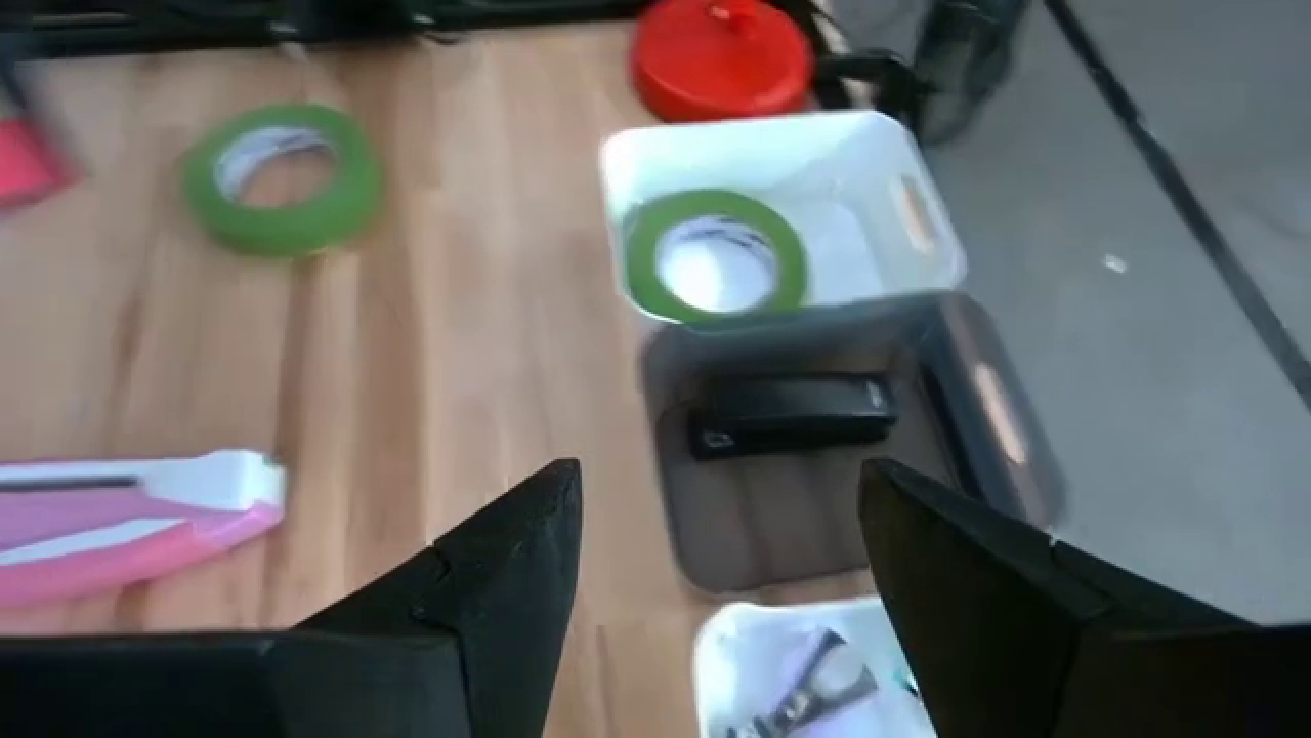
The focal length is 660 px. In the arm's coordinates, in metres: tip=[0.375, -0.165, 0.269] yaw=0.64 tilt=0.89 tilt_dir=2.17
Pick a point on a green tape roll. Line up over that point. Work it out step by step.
Green tape roll: at (298, 228)
Spot straight below the gripper: (663, 670)
Offset right in the image ≈ -0.249 m
Offset up in the image ≈ 0.265 m
Image right, in the arm's axes = (cos(yaw), sin(yaw)) = (cos(0.64), sin(0.64)) = (0.802, 0.597)
Image up, in the arm's axes = (-sin(yaw), cos(yaw)) = (-0.597, 0.802)
Move = offset right * image right + offset up * image up = -0.249 * (0.802, 0.597) + 0.265 * (-0.597, 0.802) = (-0.358, 0.064) m
New position = tip + move = (0.375, -0.165) + (-0.358, 0.064) = (0.017, -0.101) m
Distance to move = sqrt((-0.358)^2 + 0.064^2) = 0.364 m
Already lined up (within 0.02 m)? 0.364 >= 0.02, so no
